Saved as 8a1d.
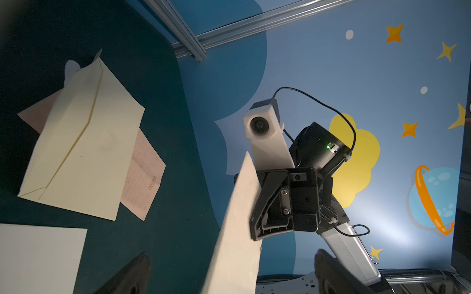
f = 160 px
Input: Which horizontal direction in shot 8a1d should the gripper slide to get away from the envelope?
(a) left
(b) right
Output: (b)
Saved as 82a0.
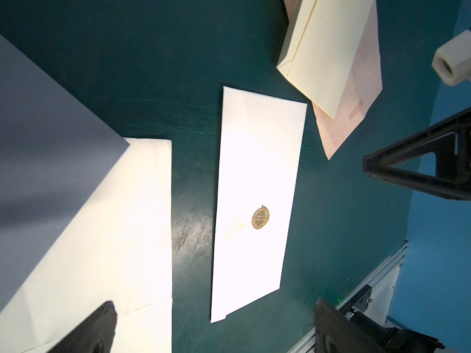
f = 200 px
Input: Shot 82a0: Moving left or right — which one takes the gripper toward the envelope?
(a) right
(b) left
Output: (a)
